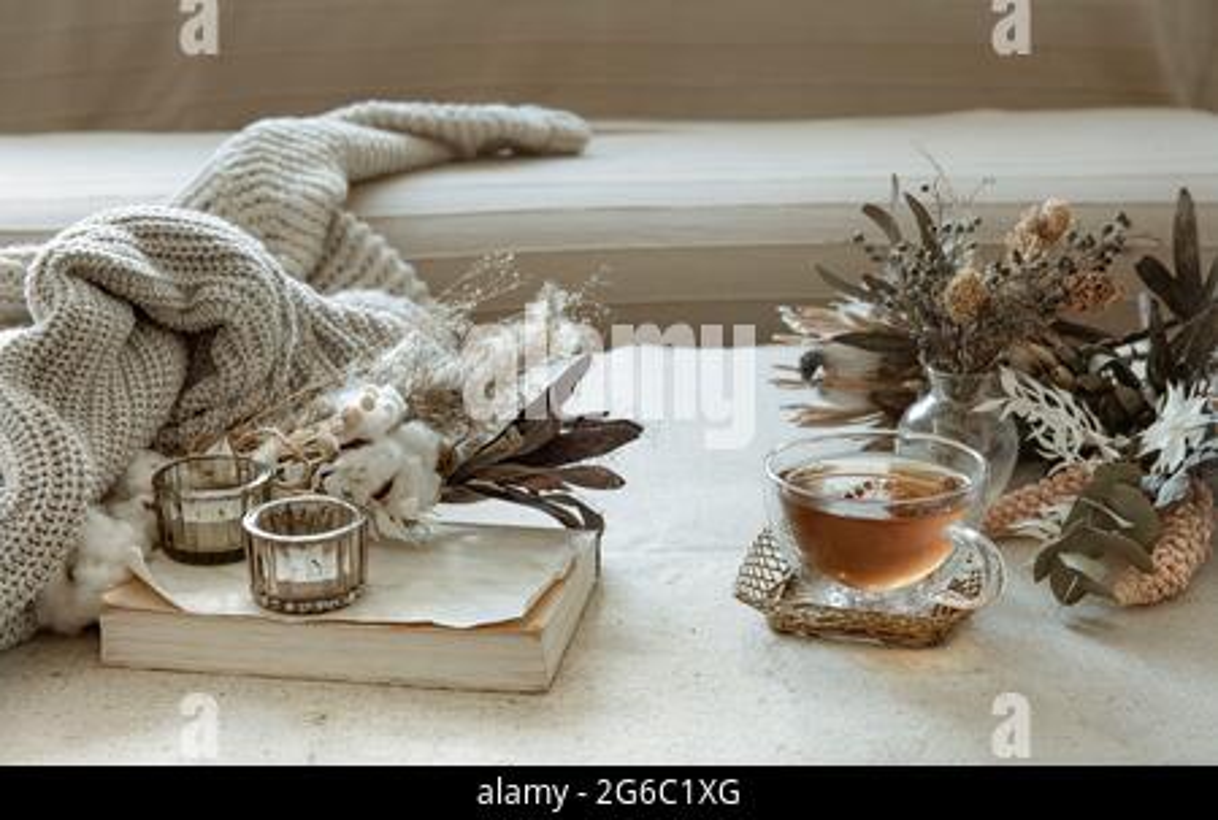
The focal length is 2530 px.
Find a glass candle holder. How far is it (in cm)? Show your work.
Location: (307, 553)
Edges: (250, 572), (366, 537)
Apparent size = √((366 − 250)² + (572 − 537)²) = 121 px
Actual size ≈ 5.9 cm
Depth = focal length × actual size ÷ apparent size = 2530 × 5.9 ÷ 121 = 123.4 cm
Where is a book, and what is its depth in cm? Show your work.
Location: (355, 640)
Edges: (101, 650), (577, 623)
Apparent size = √((577 − 101)² + (650 − 623)²) = 477 px
Actual size ≈ 23.2 cm
Depth = focal length × actual size ÷ apparent size = 2530 × 23.2 ÷ 477 = 123.1 cm
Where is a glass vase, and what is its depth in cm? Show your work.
Location: (967, 423)
Edges: (927, 369), (1013, 469)
Apparent size = √((1013 − 927)² + (469 − 369)²) = 132 px
Actual size ≈ 7.4 cm
Depth = focal length × actual size ÷ apparent size = 2530 × 7.4 ÷ 132 = 141.8 cm
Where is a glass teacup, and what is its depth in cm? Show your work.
Location: (881, 518)
Edges: (767, 483), (1000, 556)
Apparent size = √((1000 − 767)² + (556 − 483)²) = 244 px
Actual size ≈ 12.2 cm
Depth = focal length × actual size ÷ apparent size = 2530 × 12.2 ÷ 244 = 126.5 cm
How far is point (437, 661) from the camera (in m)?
1.225
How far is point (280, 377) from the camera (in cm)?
138.1
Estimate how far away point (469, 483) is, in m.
1.347
